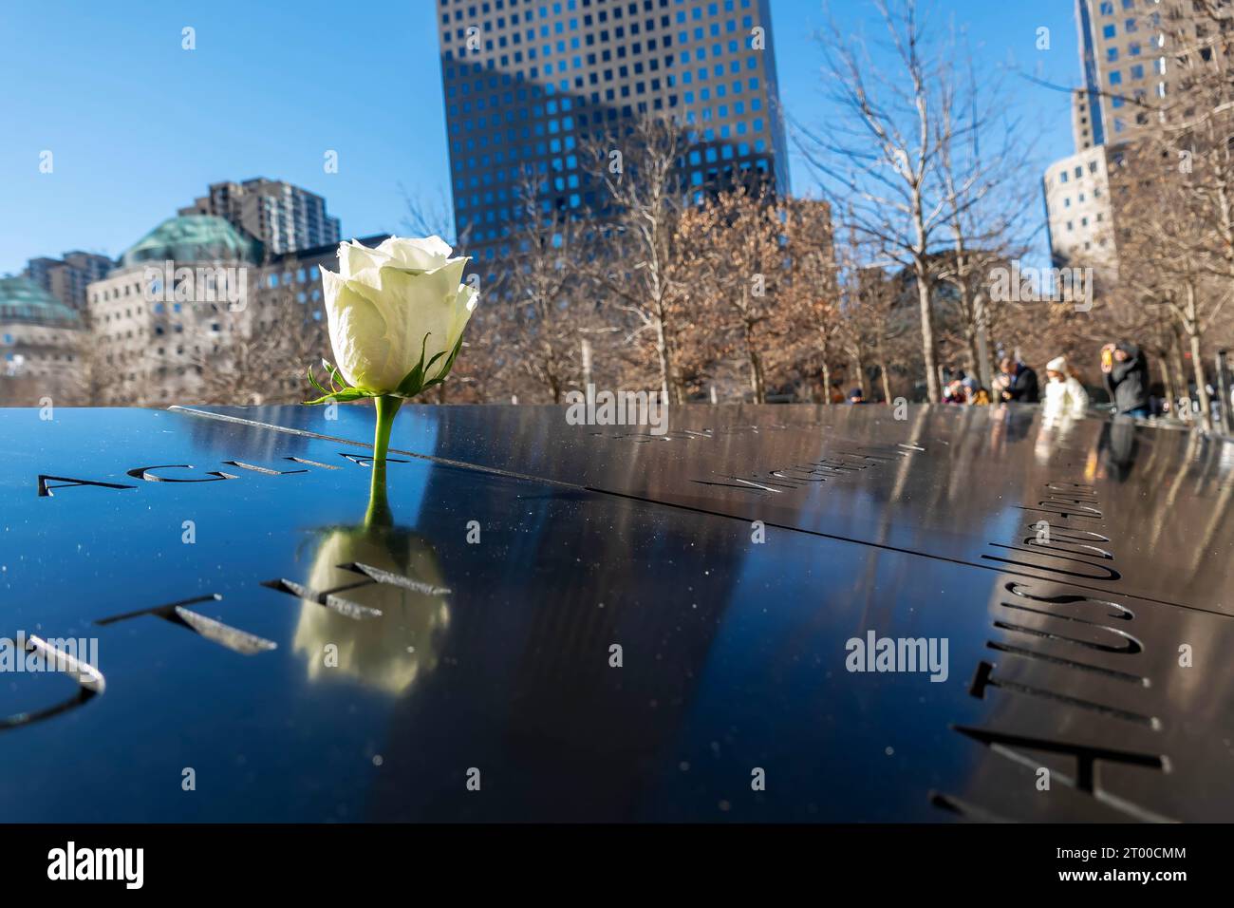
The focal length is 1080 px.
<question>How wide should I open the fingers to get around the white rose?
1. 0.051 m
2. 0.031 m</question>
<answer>1. 0.051 m</answer>
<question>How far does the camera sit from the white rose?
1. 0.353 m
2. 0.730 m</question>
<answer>1. 0.353 m</answer>
